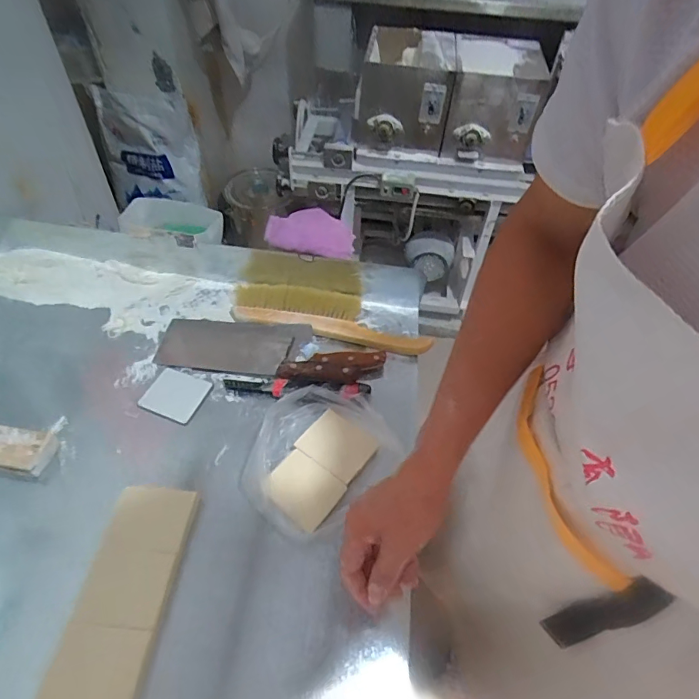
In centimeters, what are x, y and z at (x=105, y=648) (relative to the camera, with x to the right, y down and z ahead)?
(-25.2, 30.8, 47.9)

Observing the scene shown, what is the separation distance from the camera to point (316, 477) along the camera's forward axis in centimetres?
61.3

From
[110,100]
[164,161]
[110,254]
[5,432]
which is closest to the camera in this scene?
[5,432]

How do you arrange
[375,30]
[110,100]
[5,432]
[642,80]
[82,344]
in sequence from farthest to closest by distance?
[110,100]
[375,30]
[82,344]
[5,432]
[642,80]

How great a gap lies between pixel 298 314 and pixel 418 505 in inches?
18.06

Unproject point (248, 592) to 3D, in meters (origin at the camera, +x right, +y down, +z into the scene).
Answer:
(-0.116, 0.277, 0.530)

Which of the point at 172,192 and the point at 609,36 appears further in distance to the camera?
the point at 172,192

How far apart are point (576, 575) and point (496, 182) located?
1.367 meters

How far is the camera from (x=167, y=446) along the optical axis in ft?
2.126

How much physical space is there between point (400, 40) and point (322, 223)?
1.065 m

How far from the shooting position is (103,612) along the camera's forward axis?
49.1cm

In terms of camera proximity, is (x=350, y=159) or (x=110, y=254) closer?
(x=110, y=254)

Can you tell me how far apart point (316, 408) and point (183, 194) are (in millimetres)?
1679

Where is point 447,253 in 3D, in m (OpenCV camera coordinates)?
(0.409, -0.402, 1.941)

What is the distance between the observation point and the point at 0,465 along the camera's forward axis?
0.594m

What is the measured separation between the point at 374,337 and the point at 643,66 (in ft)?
1.911

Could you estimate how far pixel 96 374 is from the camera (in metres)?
0.716

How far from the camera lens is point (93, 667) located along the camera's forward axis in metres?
0.468

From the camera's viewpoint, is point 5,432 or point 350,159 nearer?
point 5,432

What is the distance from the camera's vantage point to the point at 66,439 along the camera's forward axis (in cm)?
64.4

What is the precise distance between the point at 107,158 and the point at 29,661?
5.671ft

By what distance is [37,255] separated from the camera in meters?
0.837

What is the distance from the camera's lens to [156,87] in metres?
1.696
